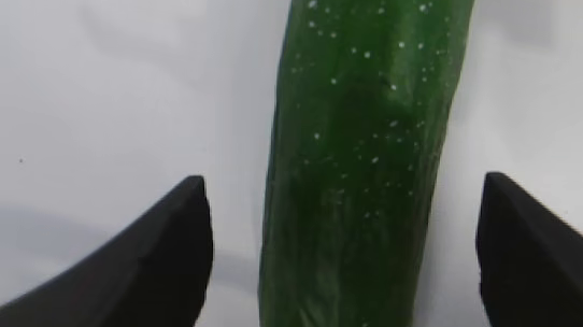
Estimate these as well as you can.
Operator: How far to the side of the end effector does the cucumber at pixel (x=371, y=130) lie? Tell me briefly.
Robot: 0.7 centimetres to the right, approximately.
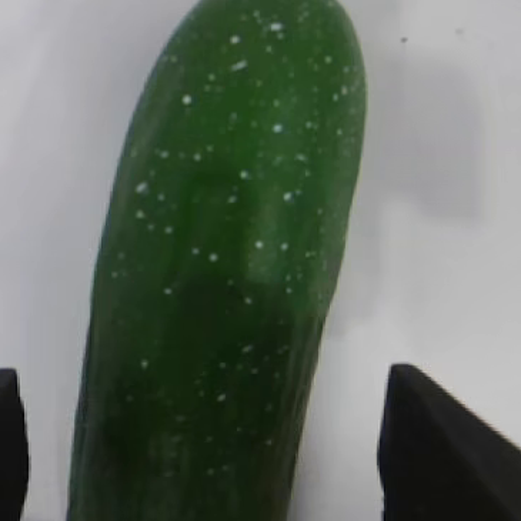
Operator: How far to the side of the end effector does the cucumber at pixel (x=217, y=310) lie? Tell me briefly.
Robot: 0.3 centimetres to the right, approximately.
